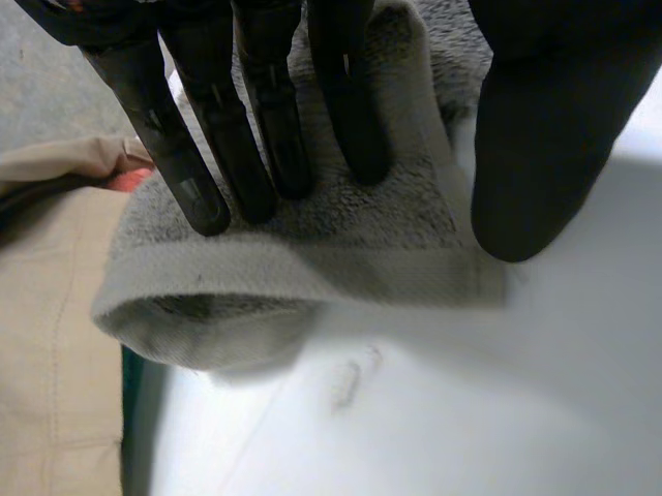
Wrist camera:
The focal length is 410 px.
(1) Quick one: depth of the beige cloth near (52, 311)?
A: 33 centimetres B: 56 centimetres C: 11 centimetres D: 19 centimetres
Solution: D
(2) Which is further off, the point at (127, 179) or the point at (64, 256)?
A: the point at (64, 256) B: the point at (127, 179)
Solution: B
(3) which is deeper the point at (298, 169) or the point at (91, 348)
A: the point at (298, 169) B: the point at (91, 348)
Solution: B
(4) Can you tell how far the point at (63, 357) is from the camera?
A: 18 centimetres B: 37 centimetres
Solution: A
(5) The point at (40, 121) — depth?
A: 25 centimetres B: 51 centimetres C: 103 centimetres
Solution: B
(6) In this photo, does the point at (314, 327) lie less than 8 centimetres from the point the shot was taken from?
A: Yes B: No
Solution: B
